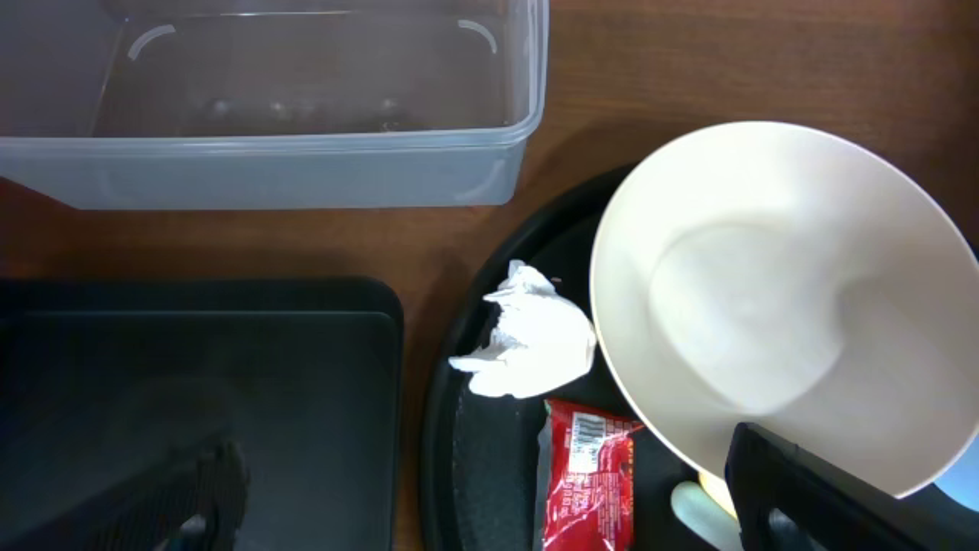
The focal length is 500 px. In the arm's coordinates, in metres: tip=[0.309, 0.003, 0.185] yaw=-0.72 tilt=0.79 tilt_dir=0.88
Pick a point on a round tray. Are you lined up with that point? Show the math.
Round tray: pixel (481, 429)
Spot straight below the gripper: (495, 452)
Offset right in the image ≈ -0.009 m
Offset up in the image ≈ 0.012 m
Image right, in the arm's axes = (cos(yaw), sin(yaw)) = (cos(-0.72), sin(-0.72)) = (0.752, -0.659)
Image up, in the arm's axes = (-sin(yaw), cos(yaw)) = (0.659, 0.752)
Move = offset right · image right + offset up · image up = -0.009 · (0.752, -0.659) + 0.012 · (0.659, 0.752) = (0.001, 0.015) m
New position = tip + move = (0.309, 0.003) + (0.001, 0.015) = (0.310, 0.018) m
Length of the move = √(0.001² + 0.015²) = 0.015 m
Lined up (within 0.02 m)? 0.015 < 0.02, so yes
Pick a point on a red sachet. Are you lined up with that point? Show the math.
Red sachet: pixel (586, 443)
Spot straight below the gripper: (495, 452)
Offset right in the image ≈ 0.048 m
Offset up in the image ≈ 0.005 m
Image right, in the arm's axes = (cos(yaw), sin(yaw)) = (cos(-0.72), sin(-0.72)) = (0.752, -0.659)
Image up, in the arm's axes = (-sin(yaw), cos(yaw)) = (0.659, 0.752)
Move = offset right · image right + offset up · image up = 0.048 · (0.752, -0.659) + 0.005 · (0.659, 0.752) = (0.039, -0.028) m
New position = tip + move = (0.309, 0.003) + (0.039, -0.028) = (0.348, -0.025) m
Length of the move = √(0.039² + (-0.028)²) = 0.048 m
Lined up (within 0.02 m)? 0.048 ≥ 0.02, so no
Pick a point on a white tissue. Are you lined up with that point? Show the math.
White tissue: pixel (539, 354)
Spot straight below the gripper: (495, 452)
Offset right in the image ≈ 0.022 m
Offset up in the image ≈ 0.048 m
Image right, in the arm's axes = (cos(yaw), sin(yaw)) = (cos(-0.72), sin(-0.72)) = (0.752, -0.659)
Image up, in the arm's axes = (-sin(yaw), cos(yaw)) = (0.659, 0.752)
Move = offset right · image right + offset up · image up = 0.022 · (0.752, -0.659) + 0.048 · (0.659, 0.752) = (0.048, 0.022) m
New position = tip + move = (0.309, 0.003) + (0.048, 0.022) = (0.357, 0.025) m
Length of the move = √(0.048² + 0.022²) = 0.053 m
Lined up (within 0.02 m)? 0.053 ≥ 0.02, so no
